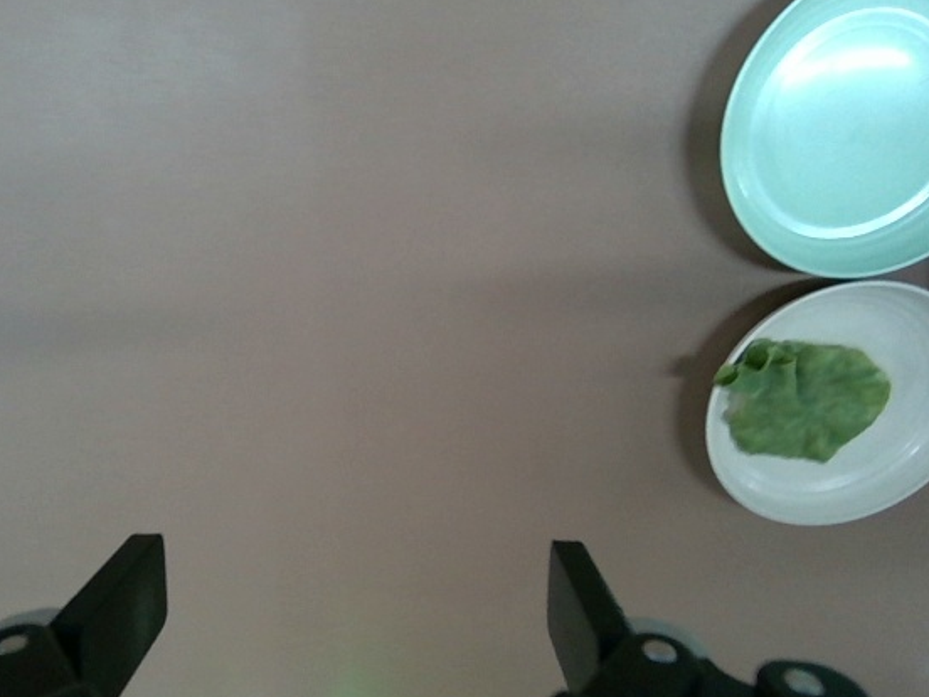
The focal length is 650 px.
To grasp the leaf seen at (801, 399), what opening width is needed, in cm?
Approx. 11.7 centimetres.
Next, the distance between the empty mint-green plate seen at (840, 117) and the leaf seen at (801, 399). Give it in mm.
Approx. 199 millimetres.
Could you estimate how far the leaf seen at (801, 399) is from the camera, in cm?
Approx. 47.7 centimetres.
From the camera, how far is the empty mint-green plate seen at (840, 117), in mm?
Approx. 424 millimetres.
